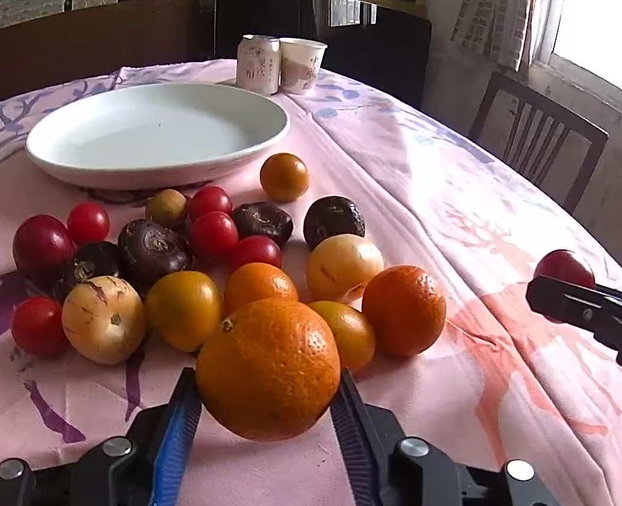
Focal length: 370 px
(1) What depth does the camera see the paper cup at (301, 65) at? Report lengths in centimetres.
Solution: About 49.9 centimeters.
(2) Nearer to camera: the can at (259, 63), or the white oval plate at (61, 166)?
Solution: The white oval plate.
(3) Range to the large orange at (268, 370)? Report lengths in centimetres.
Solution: About 9.4 centimeters.
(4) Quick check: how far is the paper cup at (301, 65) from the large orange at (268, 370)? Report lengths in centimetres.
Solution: About 51.2 centimeters.
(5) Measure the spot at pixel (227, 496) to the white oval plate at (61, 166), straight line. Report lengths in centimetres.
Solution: About 23.6 centimeters.
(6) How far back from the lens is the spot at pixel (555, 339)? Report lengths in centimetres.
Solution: About 21.2 centimeters.
